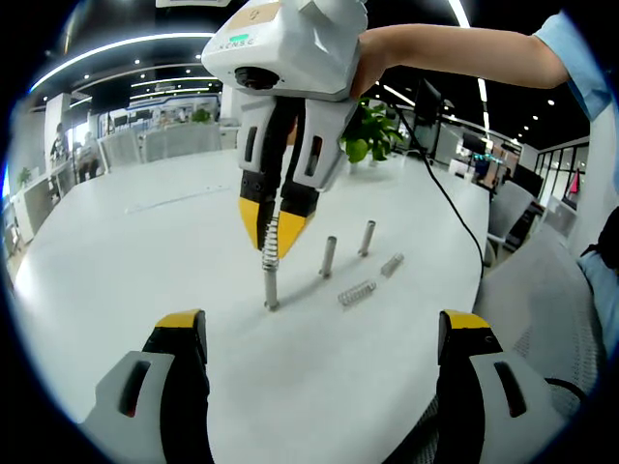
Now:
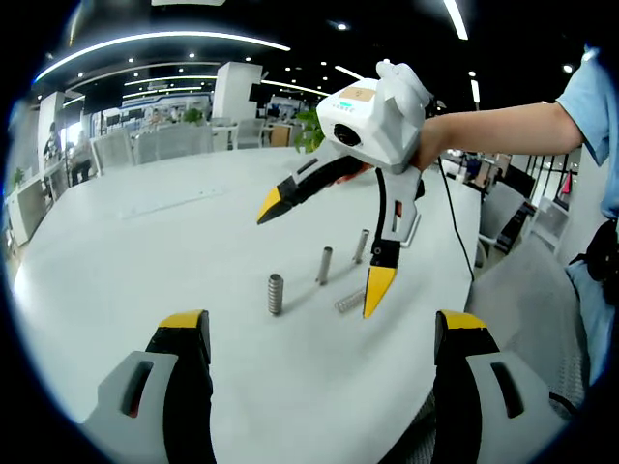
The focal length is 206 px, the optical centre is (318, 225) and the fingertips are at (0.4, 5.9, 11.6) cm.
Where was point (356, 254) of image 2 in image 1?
[362, 247]
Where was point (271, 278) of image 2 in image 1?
[265, 270]
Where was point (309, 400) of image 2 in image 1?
[309, 398]
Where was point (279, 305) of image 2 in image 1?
[275, 298]
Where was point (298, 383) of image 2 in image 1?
[298, 380]
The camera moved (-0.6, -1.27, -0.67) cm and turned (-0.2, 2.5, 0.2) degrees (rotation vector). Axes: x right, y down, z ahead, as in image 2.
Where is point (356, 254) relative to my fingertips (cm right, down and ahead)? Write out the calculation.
Same point in image 1: (362, 247)
Lens distortion: small
Without the rotation = (362, 247) rotated by (0.2, -2.5, -0.2) degrees = (353, 246)
Disparity in y = 246 − 254 = -8 px, too small to triangulate
Depth by eye ≈ 32.2 cm
Right of the camera ≈ 6.1 cm
Down from the camera ≈ 4.7 cm
Offset = (right, down, depth) − fingertips = (6.1, 4.7, 32.2) − (0.4, 5.9, 11.6) = (5.7, -1.2, 20.6) cm
If I closed now, would that point be between the fingertips? no
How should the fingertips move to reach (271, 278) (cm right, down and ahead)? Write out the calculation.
Same point in image 1: (265, 270)
Lens distortion: too large to triangulate
Depth by eye ≈ 19.0 cm
Right of the camera ≈ -4.6 cm
Down from the camera ≈ 5.2 cm
Offset = (right, down, depth) − fingertips = (-4.6, 5.2, 19.0) − (0.4, 5.9, 11.6) = (-5.0, -0.7, 7.4) cm
If I closed now, would that point be between the fingertips? no
